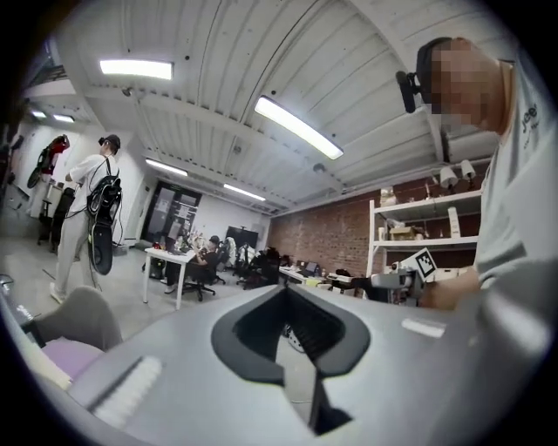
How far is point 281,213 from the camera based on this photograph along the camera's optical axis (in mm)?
4964

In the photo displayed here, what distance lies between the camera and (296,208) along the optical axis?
440.0 cm

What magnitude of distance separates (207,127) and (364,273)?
377.8 centimetres

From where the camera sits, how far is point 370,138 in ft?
5.09

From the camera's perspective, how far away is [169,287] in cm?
177.6

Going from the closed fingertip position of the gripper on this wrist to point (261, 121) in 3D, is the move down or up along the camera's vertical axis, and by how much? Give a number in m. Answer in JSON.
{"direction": "up", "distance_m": 1.557}

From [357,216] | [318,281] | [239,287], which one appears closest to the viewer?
[318,281]

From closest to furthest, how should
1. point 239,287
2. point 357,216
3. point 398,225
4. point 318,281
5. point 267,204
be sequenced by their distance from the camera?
point 398,225 < point 318,281 < point 357,216 < point 239,287 < point 267,204

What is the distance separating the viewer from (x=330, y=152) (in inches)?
62.58

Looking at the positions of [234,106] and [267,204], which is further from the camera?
[267,204]

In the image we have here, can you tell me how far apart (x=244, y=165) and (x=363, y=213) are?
2829 mm

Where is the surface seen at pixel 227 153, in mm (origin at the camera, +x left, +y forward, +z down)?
(1187, 2570, -1462)

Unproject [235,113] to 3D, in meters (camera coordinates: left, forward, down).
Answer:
(0.691, 1.573, -1.594)

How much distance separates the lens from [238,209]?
4883 millimetres

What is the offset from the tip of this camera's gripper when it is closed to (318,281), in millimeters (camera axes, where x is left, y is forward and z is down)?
(-542, 1723, 878)

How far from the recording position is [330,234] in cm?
290.5

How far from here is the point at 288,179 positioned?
320.5 cm

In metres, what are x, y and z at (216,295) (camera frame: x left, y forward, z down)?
(1.336, 2.293, 1.544)

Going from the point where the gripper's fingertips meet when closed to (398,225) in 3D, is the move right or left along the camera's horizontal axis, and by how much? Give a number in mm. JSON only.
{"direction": "right", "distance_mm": 1367}

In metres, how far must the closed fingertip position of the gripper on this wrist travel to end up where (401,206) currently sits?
1.79

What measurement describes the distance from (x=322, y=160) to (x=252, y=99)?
1576 mm

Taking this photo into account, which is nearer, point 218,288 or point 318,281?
point 318,281

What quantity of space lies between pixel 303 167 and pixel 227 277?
380.1 centimetres

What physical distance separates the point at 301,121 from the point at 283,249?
3.77m

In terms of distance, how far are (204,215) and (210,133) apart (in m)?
2.93

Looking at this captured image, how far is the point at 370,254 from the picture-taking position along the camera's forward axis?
1423 mm
